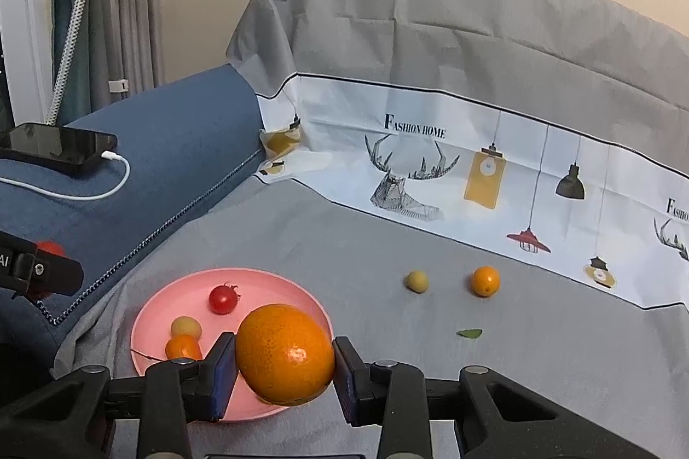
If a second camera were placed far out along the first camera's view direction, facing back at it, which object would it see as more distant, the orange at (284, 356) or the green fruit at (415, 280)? the orange
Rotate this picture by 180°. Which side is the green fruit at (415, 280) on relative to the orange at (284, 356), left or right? left
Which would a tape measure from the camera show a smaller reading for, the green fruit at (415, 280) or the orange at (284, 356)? the orange
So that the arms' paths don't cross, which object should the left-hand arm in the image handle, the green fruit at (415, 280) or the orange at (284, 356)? the orange
